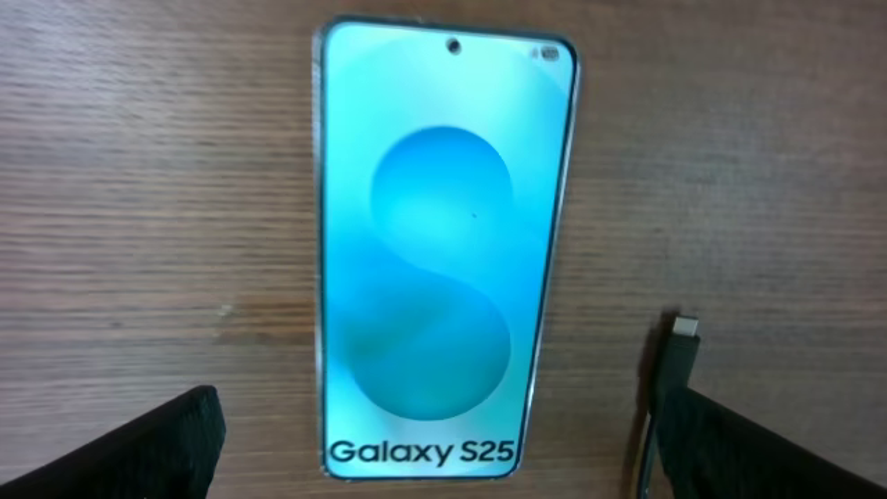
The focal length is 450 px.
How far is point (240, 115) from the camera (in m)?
0.125
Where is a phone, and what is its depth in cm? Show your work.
Pixel: (445, 99)
Opposite edges: (320, 248), (552, 248)
Size in pixels = 552 − 320 = 232 px
Physical size ≈ 6.9 cm
Distance = focal length × physical size ÷ size in pixels = 450 × 6.9 ÷ 232 = 13.4 cm
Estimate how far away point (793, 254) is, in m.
0.161
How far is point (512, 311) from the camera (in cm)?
14.3
